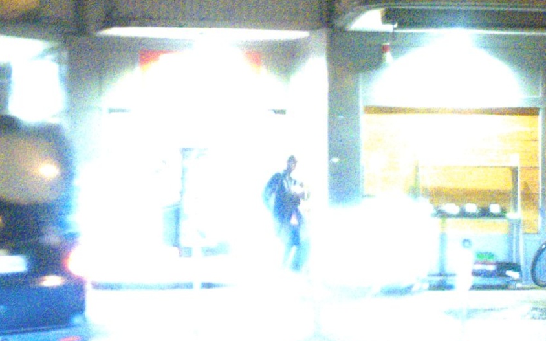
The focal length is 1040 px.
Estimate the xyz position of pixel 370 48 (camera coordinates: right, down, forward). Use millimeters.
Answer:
(1373, -1639, 14744)

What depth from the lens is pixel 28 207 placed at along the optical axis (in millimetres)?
7072

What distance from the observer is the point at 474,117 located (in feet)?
49.1

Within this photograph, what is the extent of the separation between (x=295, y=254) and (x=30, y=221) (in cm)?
732

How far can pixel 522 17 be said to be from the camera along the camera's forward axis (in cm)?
1329

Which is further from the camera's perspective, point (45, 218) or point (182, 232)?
point (182, 232)

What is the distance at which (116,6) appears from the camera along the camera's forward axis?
14.7 m

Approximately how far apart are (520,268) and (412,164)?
6.69 feet

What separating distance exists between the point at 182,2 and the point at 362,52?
8.60 ft

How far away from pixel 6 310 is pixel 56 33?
355 inches

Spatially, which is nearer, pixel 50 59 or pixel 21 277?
pixel 21 277

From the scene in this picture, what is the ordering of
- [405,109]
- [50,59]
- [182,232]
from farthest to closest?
[182,232]
[50,59]
[405,109]

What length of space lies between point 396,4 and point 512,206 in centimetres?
365

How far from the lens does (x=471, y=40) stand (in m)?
15.0

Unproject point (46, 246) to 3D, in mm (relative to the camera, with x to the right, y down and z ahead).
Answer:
(-1537, 489, 7096)

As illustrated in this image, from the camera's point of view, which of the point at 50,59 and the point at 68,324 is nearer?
the point at 68,324

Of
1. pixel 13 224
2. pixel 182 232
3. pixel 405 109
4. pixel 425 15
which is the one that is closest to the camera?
pixel 13 224

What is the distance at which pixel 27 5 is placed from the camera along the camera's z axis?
1573 centimetres

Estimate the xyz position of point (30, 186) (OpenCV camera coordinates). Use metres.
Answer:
(-1.66, 0.10, 7.12)

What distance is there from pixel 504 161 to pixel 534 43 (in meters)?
1.68

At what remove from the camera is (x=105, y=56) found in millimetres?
15411

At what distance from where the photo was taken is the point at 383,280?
14.0 metres

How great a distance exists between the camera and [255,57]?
51.4 ft
